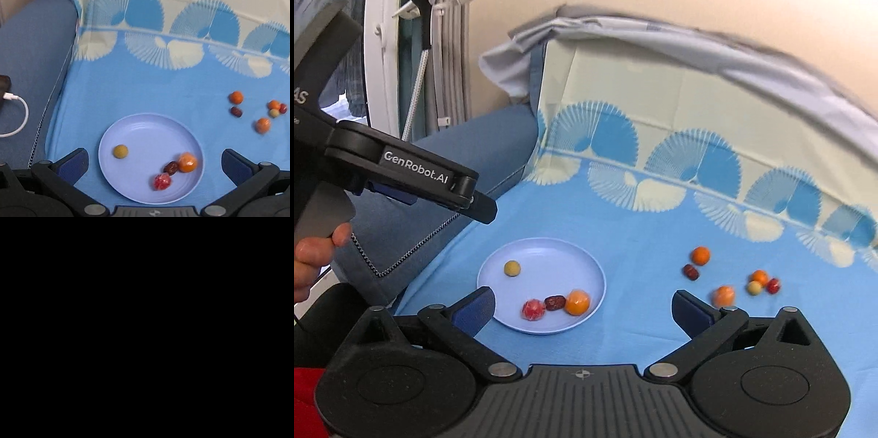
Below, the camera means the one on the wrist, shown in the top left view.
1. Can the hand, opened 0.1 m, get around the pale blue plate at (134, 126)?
Nope.
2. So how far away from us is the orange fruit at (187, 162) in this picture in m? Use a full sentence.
The distance between the lens and the orange fruit at (187, 162) is 0.361 m.
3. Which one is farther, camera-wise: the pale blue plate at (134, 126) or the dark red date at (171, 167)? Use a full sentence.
Measured from the camera, the farther of the pale blue plate at (134, 126) and the dark red date at (171, 167) is the pale blue plate.
